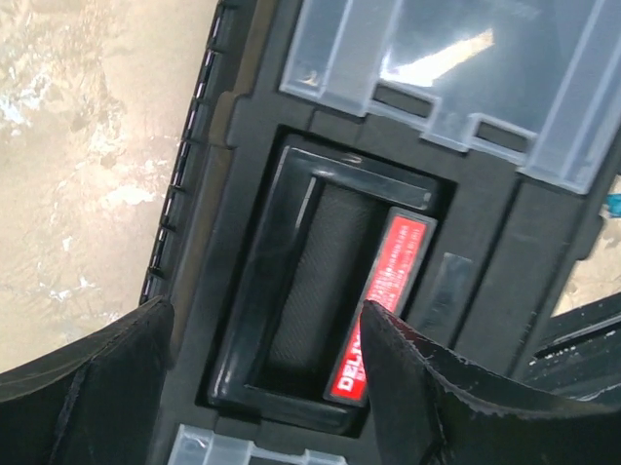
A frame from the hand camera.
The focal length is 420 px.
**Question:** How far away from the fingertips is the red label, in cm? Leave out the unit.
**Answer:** 6.9

